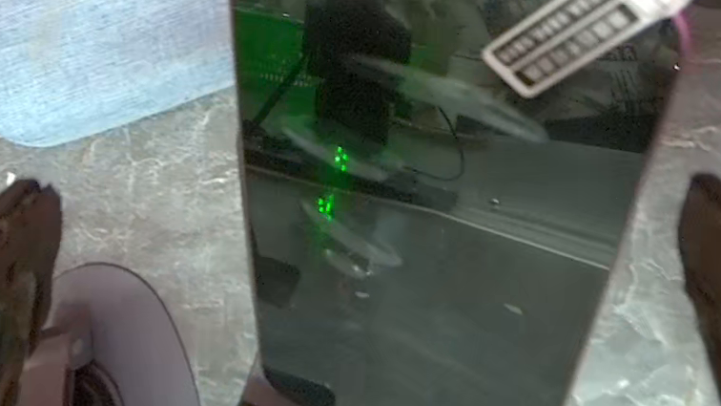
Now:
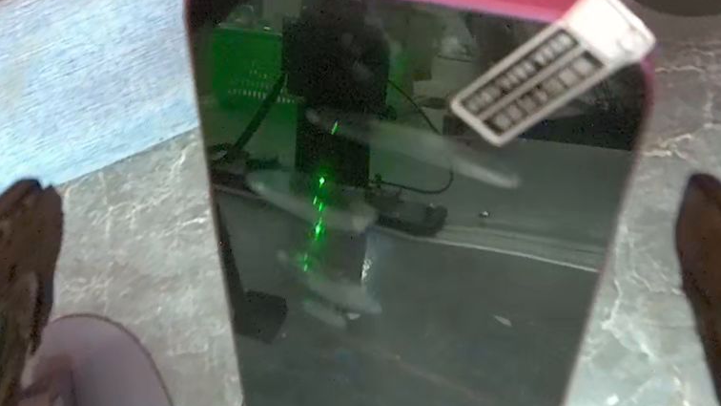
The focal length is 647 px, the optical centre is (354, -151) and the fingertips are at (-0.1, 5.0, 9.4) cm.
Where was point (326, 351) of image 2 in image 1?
[337, 323]
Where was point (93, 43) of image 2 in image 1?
[126, 0]
